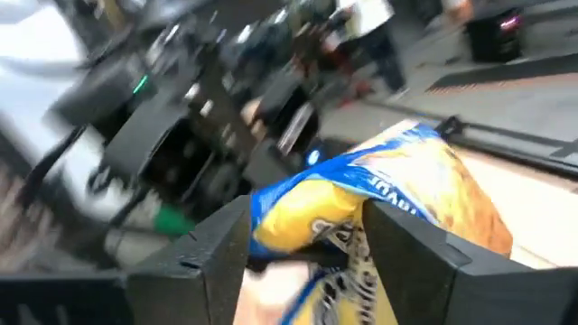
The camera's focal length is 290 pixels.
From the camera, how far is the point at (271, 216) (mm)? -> 121mm
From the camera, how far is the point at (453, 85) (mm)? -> 3183mm
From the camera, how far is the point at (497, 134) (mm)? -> 2061mm
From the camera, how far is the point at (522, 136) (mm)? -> 1904mm
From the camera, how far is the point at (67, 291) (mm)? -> 34mm
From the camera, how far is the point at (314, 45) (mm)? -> 4064mm
